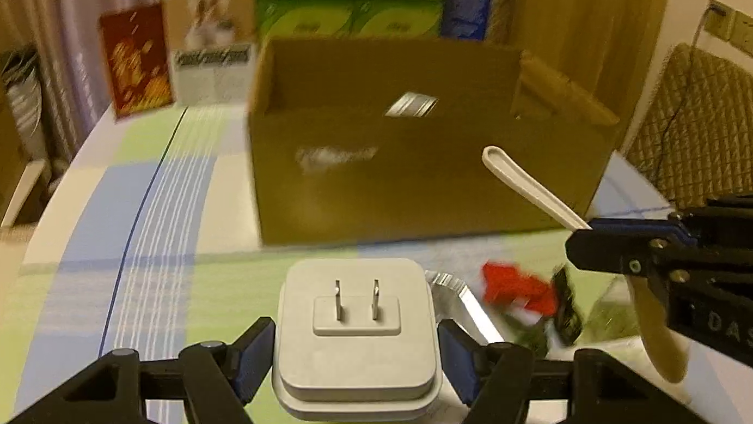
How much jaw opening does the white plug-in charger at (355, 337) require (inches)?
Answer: approximately 2 inches
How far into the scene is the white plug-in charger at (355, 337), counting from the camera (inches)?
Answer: approximately 5 inches
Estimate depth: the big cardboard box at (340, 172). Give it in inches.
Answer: approximately 12 inches
